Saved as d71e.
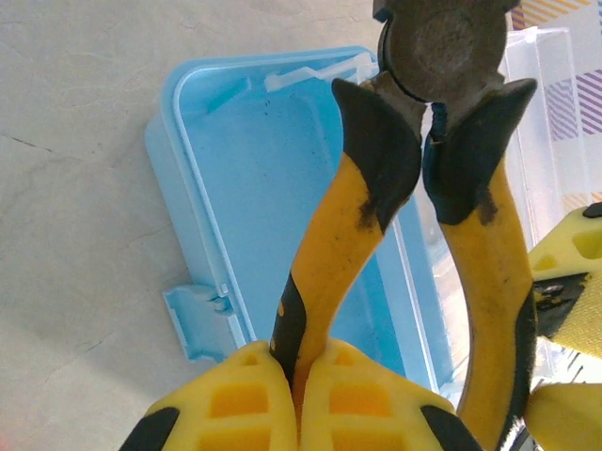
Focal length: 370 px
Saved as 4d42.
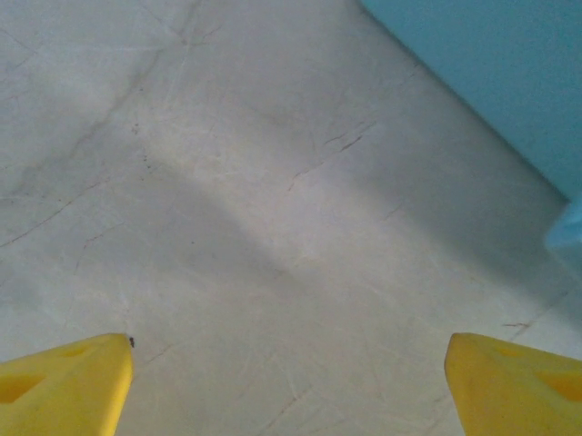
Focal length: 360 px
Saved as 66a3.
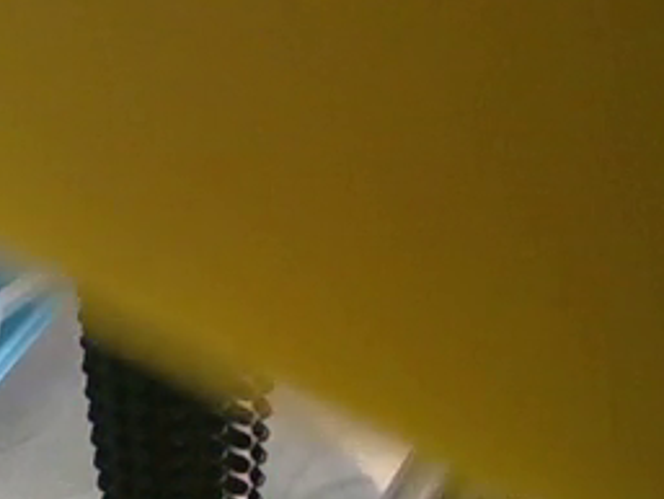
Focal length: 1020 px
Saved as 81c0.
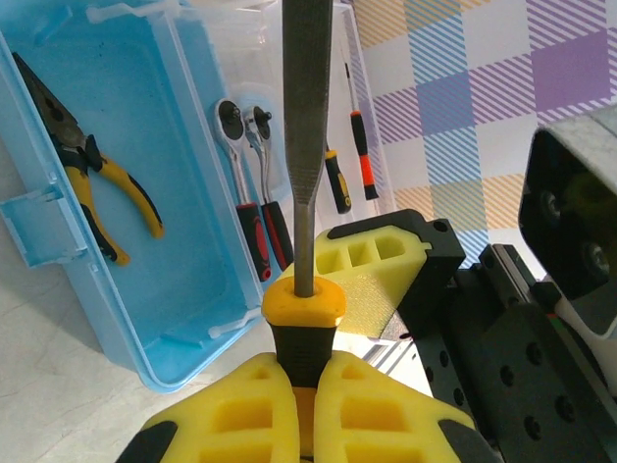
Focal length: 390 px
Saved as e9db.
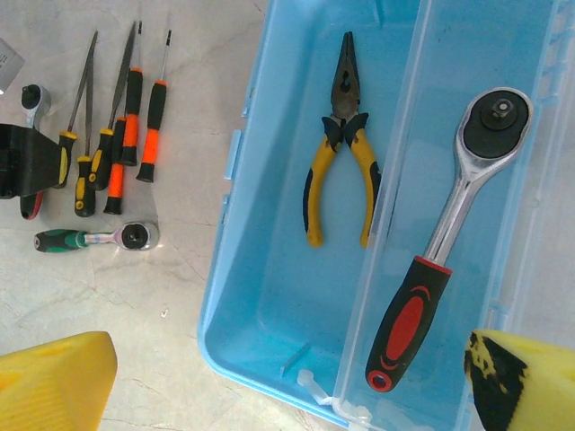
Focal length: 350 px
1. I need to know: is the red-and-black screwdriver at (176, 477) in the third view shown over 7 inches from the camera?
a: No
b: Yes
a: No
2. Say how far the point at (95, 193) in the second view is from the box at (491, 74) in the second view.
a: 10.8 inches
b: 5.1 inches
b: 5.1 inches
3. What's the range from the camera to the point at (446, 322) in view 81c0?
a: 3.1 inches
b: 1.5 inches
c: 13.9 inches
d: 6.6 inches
d: 6.6 inches
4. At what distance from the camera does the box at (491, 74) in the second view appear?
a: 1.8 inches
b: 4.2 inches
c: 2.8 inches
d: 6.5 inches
b: 4.2 inches
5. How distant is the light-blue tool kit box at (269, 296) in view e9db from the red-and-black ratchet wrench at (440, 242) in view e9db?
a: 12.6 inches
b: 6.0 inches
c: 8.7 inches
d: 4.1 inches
b: 6.0 inches
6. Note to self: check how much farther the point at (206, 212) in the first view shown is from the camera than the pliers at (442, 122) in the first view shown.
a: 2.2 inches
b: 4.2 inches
b: 4.2 inches
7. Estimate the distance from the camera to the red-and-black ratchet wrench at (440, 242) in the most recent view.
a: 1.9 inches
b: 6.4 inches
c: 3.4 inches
b: 6.4 inches
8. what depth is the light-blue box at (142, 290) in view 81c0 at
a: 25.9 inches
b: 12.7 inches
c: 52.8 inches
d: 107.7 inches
b: 12.7 inches
